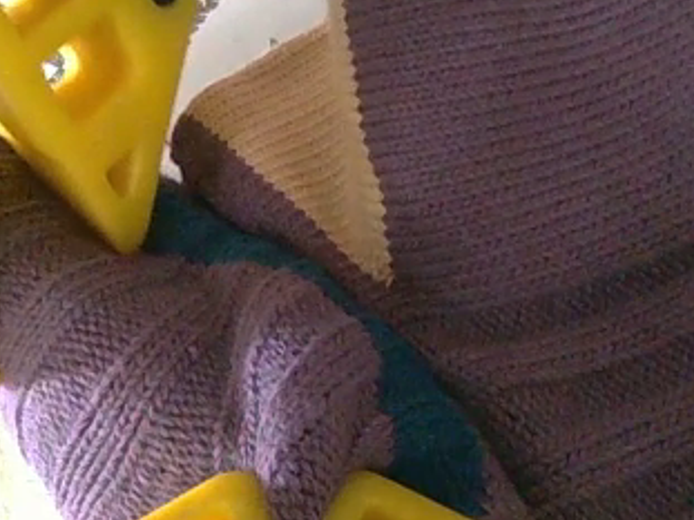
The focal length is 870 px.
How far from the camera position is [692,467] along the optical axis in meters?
0.097

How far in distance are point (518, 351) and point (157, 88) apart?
0.053 meters

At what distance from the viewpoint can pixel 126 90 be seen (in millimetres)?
100

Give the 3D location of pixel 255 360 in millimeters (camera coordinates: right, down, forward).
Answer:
(-9, 10, 90)

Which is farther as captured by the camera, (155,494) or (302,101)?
(302,101)

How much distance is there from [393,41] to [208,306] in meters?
0.041

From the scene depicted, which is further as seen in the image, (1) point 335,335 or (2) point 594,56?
(2) point 594,56

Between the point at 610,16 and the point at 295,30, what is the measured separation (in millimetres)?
60

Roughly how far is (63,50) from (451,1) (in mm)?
48

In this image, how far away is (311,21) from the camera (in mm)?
151

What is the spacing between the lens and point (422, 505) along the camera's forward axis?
0.085m

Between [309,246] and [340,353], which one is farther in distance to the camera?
[309,246]

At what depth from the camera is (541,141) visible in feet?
0.349

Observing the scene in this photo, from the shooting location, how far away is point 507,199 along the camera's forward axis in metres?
0.106

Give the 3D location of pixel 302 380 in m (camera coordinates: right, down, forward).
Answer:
(-0.004, 0.011, 0.085)

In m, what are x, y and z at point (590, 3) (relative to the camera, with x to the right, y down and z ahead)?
(0.031, -0.033, 0.110)

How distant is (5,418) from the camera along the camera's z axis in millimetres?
106

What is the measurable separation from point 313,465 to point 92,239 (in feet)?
0.143

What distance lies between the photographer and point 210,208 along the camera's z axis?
0.124 meters

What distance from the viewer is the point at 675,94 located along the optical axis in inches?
4.18
